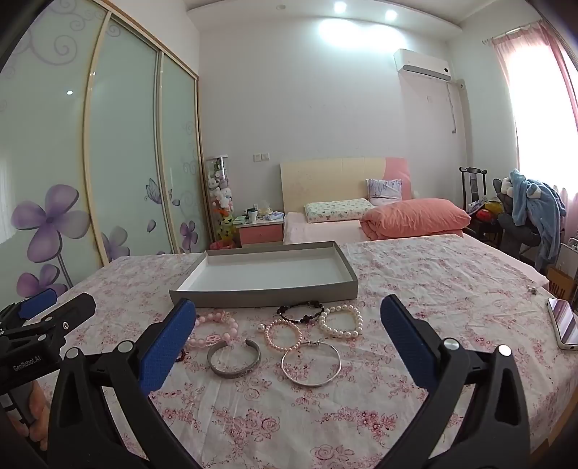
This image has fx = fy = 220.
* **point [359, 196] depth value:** 7.7 feet
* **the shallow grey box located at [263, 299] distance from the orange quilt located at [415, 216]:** 4.0 feet
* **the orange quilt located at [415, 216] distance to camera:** 4.0 feet
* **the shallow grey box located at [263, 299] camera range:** 1.1 feet
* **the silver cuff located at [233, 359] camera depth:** 0.8 feet
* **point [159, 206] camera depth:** 5.0 feet
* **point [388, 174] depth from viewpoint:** 7.5 feet
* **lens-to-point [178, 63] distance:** 5.1 feet
